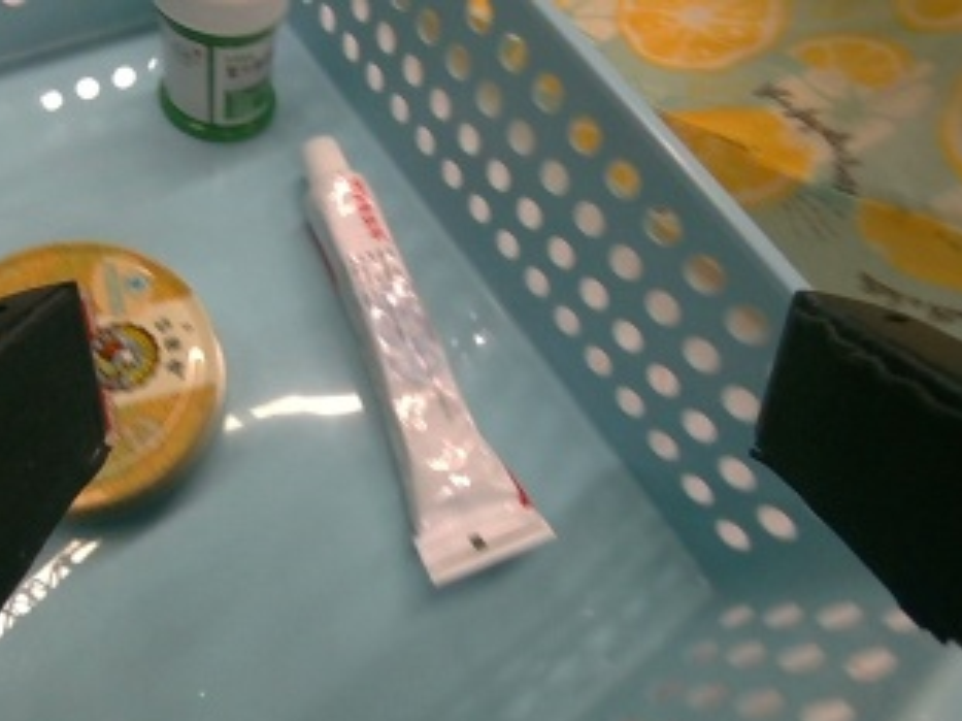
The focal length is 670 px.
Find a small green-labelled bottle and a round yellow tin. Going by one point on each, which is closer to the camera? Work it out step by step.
Small green-labelled bottle: pixel (221, 60), depth ≈ 19.7 cm
Round yellow tin: pixel (153, 372), depth ≈ 16.6 cm
Depths: 16.6 < 19.7
Closer: round yellow tin
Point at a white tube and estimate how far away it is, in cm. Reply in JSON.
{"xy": [409, 385], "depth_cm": 18.5}
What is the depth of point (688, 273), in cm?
15.8
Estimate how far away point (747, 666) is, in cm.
14.8
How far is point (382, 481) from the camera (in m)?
0.191
